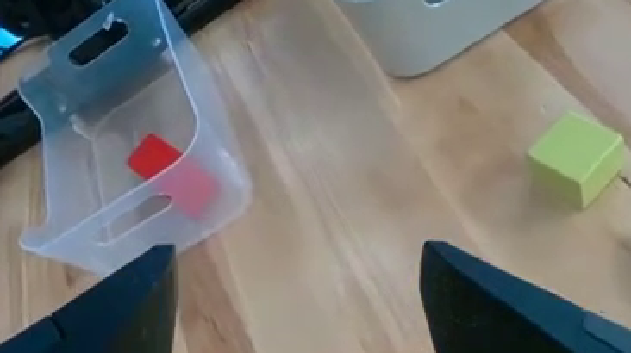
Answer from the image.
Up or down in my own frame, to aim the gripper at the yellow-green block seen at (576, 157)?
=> down
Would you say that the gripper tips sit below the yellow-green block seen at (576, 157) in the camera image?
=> yes
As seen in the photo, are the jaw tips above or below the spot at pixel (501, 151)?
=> below
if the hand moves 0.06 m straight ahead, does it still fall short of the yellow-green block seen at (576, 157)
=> yes
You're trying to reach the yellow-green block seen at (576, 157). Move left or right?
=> right
